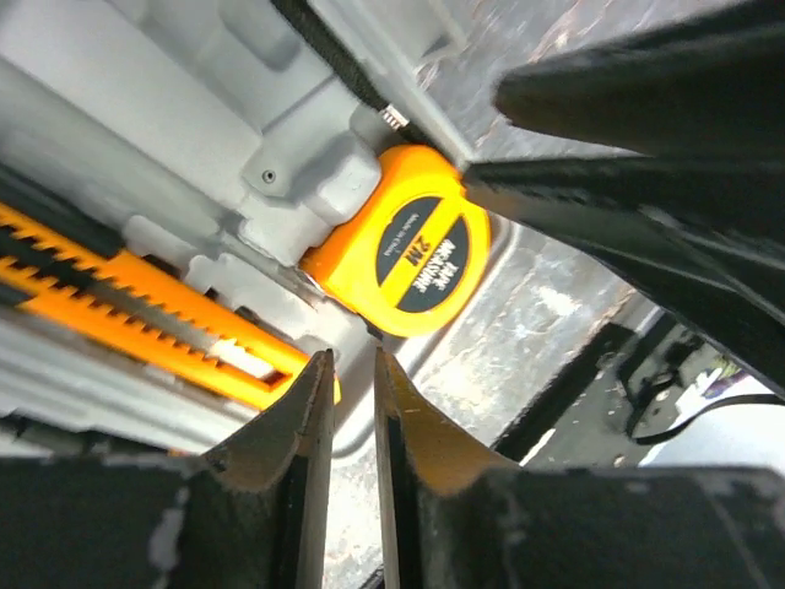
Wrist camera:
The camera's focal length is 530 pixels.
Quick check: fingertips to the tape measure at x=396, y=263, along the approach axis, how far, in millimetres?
39 mm

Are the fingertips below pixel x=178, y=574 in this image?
No

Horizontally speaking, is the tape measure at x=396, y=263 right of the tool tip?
Yes

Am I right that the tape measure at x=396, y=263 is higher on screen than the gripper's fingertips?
Yes

